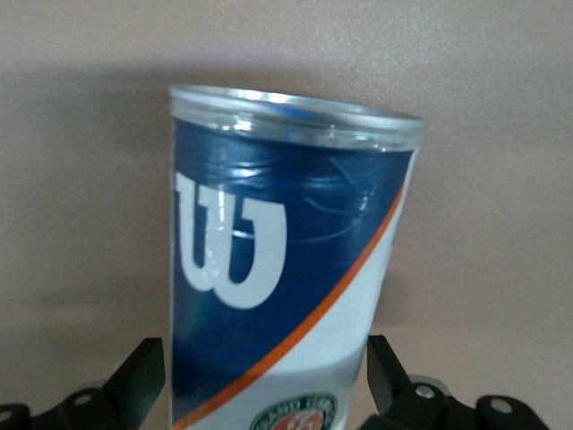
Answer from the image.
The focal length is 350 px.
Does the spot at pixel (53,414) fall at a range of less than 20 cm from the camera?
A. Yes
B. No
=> A.
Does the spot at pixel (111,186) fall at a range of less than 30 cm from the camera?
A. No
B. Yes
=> B.
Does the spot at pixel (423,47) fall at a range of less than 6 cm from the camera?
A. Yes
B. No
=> B.
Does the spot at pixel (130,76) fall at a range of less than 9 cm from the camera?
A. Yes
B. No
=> B.
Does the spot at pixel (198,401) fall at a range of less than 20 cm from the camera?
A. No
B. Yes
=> B.
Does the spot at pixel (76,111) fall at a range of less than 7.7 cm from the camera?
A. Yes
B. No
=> B.
